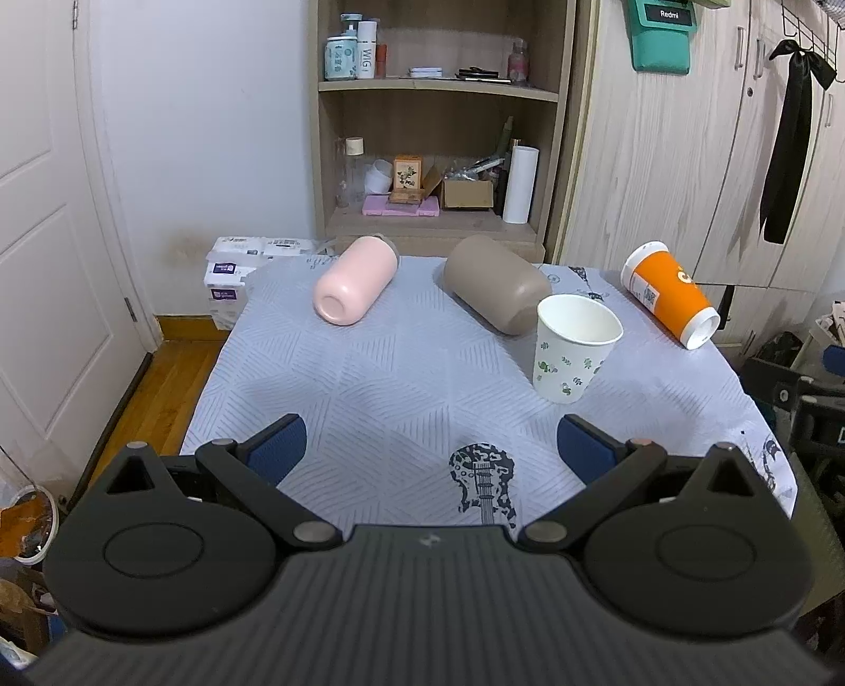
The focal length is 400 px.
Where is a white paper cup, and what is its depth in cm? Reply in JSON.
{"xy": [573, 349], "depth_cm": 29.4}
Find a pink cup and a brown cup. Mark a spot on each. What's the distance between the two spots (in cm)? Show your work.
Pink cup: pixel (355, 286), depth ≈ 38.7 cm
Brown cup: pixel (497, 283), depth ≈ 38.6 cm
Offset across the image ≈ 14.0 cm
Depth offset = 38.7 - 38.6 = 0.1 cm
Total distance = √(offset across the image² + depth offset²) = √(14.0² + 0.1²) = 14.0 cm
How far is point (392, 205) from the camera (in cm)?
87.7
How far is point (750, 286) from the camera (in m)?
0.845
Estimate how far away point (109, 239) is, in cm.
99.8
